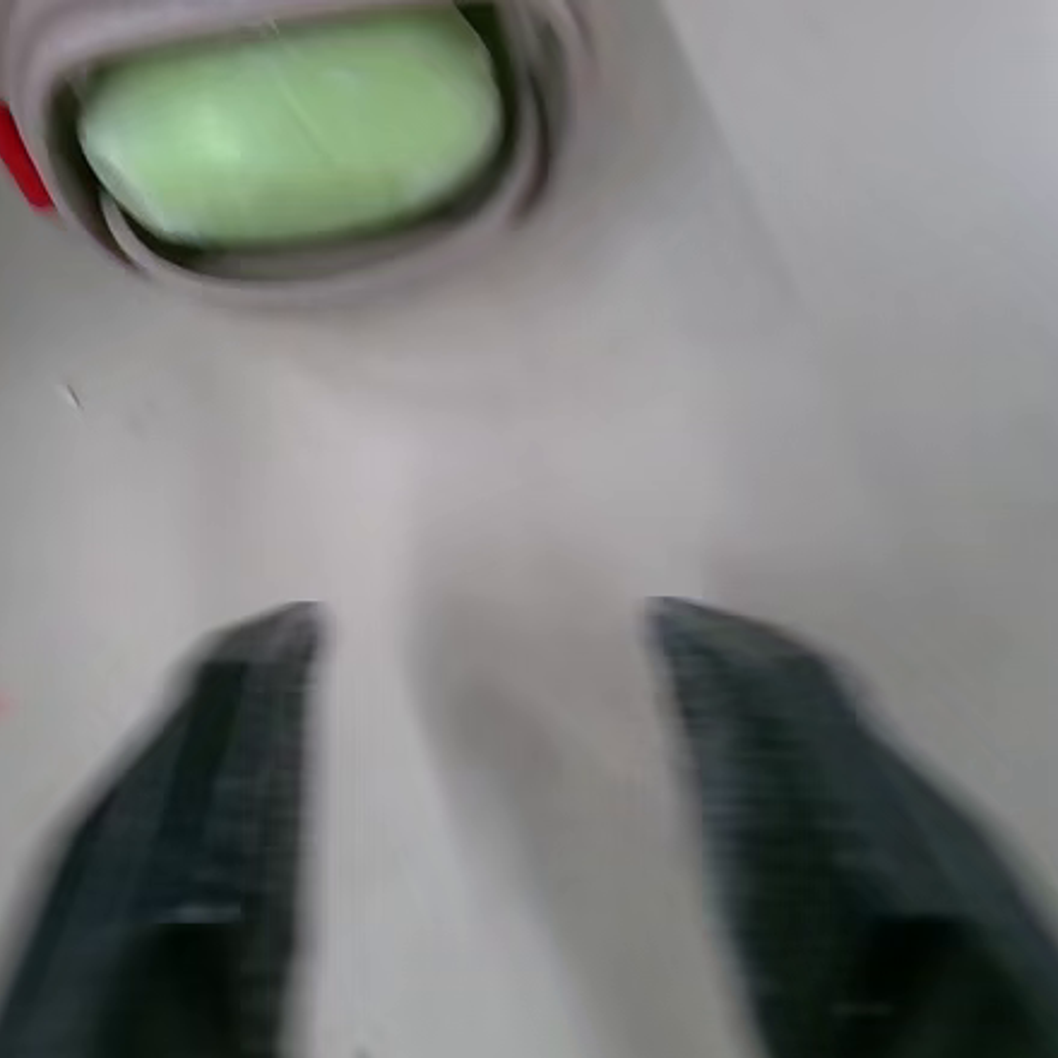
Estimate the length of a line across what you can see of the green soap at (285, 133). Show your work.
Actual size ≈ 5.0 cm
Endpoints: (88, 159), (500, 105)
Size in pixels = √((500 - 88)² + (159 - 105)²) = 416 px
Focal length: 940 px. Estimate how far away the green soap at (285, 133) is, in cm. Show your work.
Depth = focal length · actual size / size in pixels = 940 · 5.0 / 416 = 11.3 cm
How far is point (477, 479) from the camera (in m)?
0.127
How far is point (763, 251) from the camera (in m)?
0.138
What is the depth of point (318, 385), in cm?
13.1
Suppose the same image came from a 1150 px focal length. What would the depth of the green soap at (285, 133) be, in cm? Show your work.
Depth = focal length · actual size / size in pixels = 1150 · 5.0 / 416 = 13.8 cm
